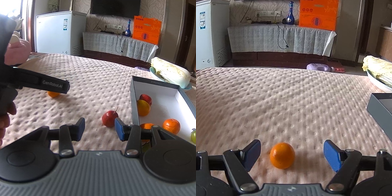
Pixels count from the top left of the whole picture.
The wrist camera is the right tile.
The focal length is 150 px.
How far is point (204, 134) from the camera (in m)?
0.214
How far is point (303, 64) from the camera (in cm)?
171.8
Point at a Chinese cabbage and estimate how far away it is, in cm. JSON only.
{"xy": [390, 76], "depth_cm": 38.7}
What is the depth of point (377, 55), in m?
2.984
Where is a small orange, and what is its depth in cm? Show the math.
Position in the image: (282, 155)
Edges: (269, 155), (295, 155)
Apparent size = 295 - 269 = 26 px
Physical size: about 3.2 cm
Distance from the camera = focal length * physical size / apparent size = 150 * 3.2 / 26 = 18.5 cm
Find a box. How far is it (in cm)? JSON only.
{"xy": [384, 110], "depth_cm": 24.4}
